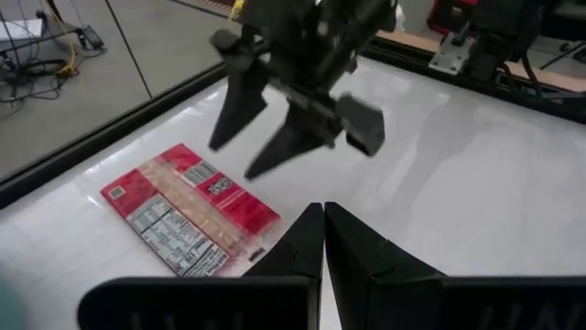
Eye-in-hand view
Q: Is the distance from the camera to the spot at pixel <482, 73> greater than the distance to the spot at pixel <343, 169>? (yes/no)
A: Yes
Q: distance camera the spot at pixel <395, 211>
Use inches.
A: 12.5 inches
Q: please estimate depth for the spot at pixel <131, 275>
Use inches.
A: 10.0 inches
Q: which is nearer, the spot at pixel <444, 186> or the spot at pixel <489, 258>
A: The spot at pixel <489, 258>
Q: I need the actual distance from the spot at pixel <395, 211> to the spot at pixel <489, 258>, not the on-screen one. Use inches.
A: 3.8 inches
